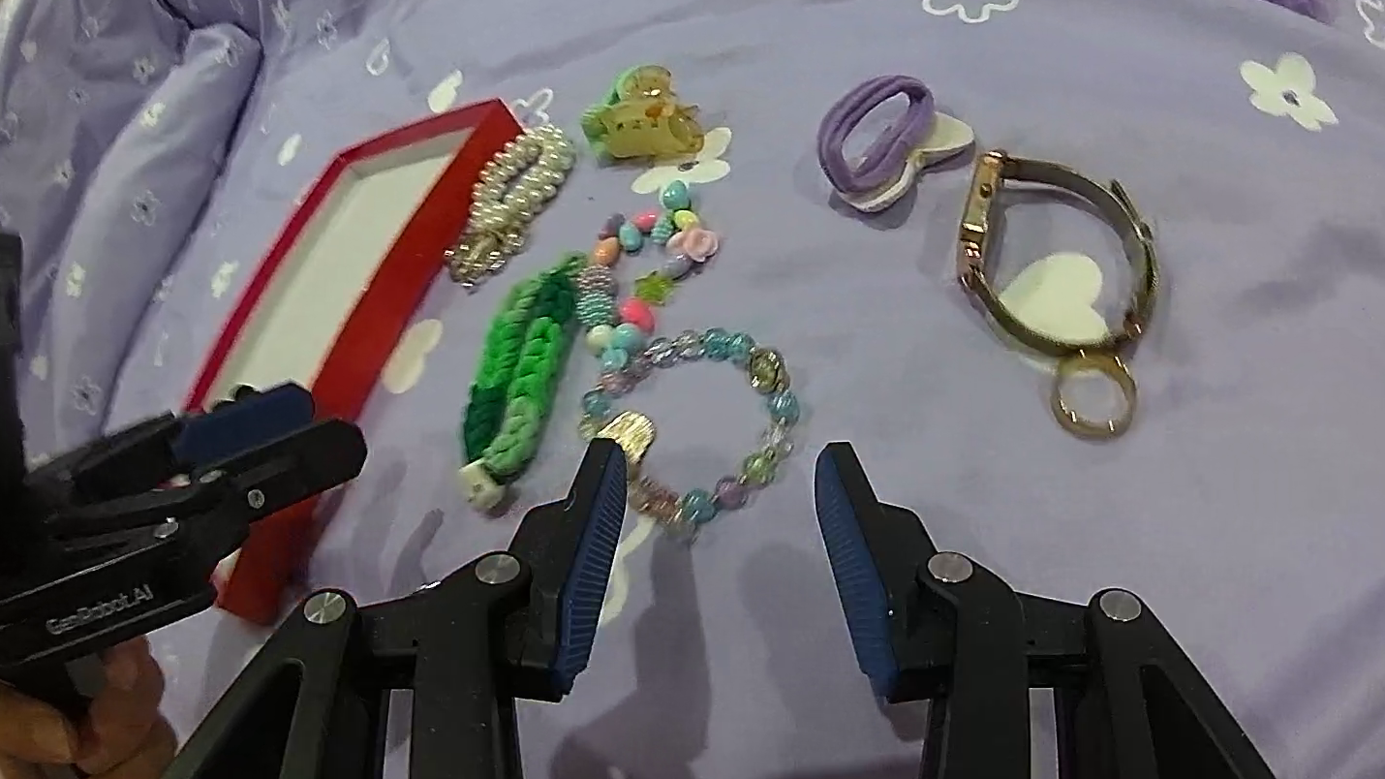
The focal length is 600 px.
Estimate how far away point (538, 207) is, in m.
0.260
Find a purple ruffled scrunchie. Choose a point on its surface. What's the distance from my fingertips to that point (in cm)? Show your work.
Where the fingertips would meet: at (716, 466), depth ≈ 12.9 cm
Purple ruffled scrunchie: at (879, 168), depth ≈ 17.7 cm
Forward = object depth - fingertip depth = 17.7 - 12.9 = 4.8 cm
Right of the fingertips ≈ 5.1 cm
Down from the fingertips ≈ -7.8 cm
Total distance = √(forward² + right² + down²) = √(4.8² + 5.1² + (-7.8)²) = 10.5 cm
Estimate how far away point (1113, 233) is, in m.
0.145
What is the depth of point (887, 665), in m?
0.066
